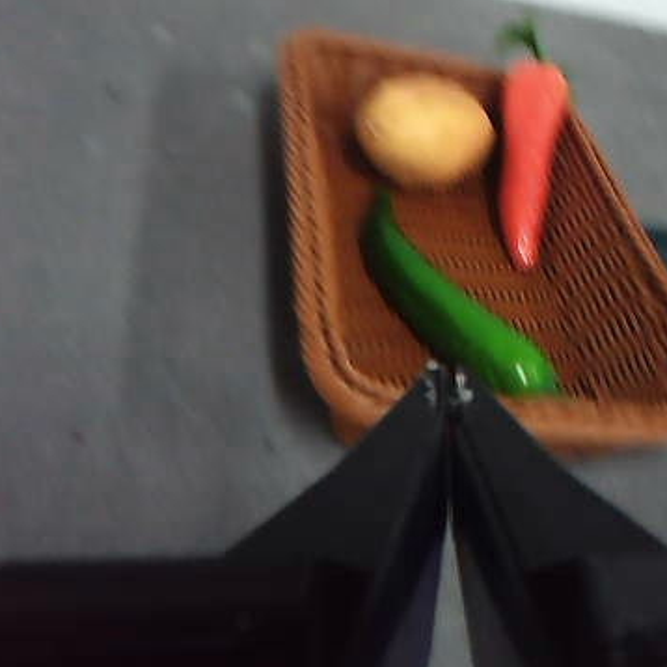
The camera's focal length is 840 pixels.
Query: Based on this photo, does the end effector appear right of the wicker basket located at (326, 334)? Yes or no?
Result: Yes.
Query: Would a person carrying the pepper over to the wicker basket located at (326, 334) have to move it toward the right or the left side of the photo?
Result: Left.
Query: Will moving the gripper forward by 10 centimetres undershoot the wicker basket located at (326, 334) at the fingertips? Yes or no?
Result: Yes.
